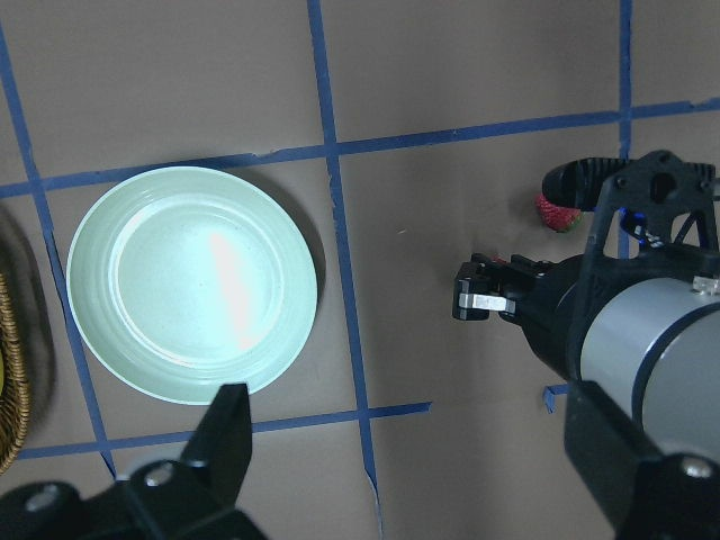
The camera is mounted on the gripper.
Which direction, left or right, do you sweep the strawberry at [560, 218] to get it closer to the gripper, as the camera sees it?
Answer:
Left
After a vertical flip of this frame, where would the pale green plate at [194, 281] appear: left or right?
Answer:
Left
